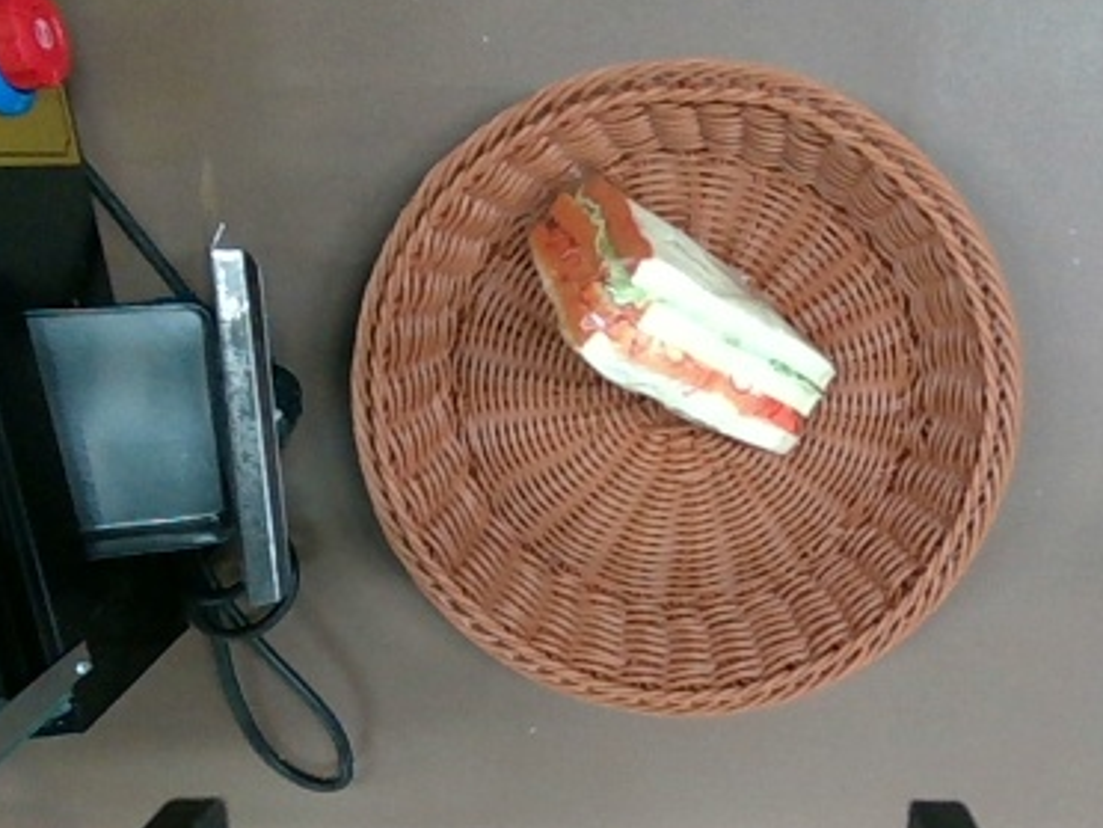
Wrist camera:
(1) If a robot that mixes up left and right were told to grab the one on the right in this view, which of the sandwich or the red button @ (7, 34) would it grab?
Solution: the red button
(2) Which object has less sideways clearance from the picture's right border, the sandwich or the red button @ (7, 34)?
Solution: the sandwich
